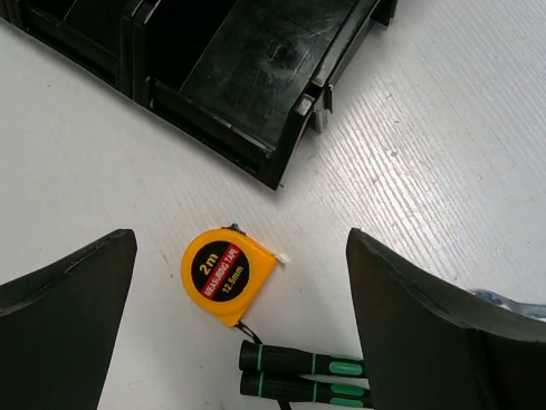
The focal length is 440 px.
Pixel [475, 325] — depth?
Answer: 7.4 centimetres.
Does the gap between the lens and pixel [429, 389] exceed 20 centimetres?
Answer: No.
Is pixel [211, 317] less than 48 centimetres from the camera?
Answer: Yes.
